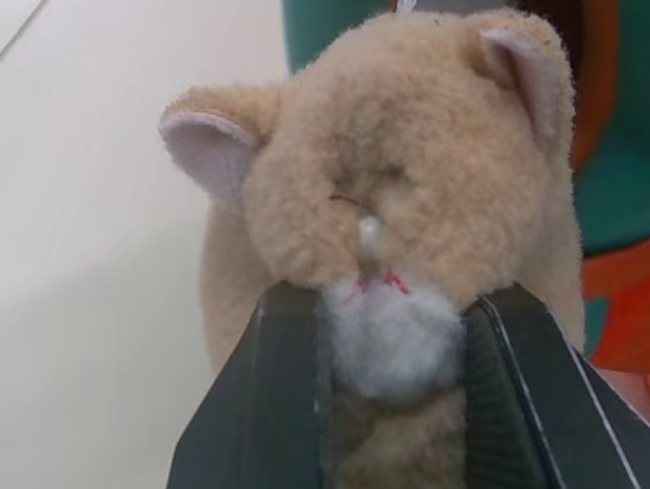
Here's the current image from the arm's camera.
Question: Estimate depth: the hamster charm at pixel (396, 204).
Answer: 0.085 m.

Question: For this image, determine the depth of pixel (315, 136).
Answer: 0.090 m.

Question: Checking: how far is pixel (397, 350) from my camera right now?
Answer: 0.081 m.

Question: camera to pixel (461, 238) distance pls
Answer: 0.083 m.

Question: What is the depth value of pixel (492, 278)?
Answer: 0.083 m.

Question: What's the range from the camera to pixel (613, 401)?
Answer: 0.069 m.

